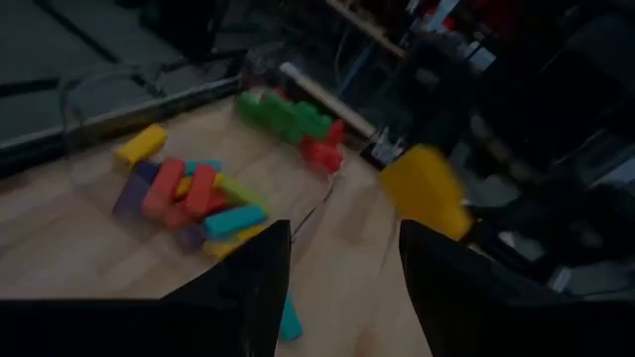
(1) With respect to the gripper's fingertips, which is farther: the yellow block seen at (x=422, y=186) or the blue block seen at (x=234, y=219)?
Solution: The blue block.
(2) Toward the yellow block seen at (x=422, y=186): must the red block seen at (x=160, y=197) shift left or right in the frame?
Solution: Right.
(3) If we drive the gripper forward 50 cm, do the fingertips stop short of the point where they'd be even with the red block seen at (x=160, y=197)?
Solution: No.
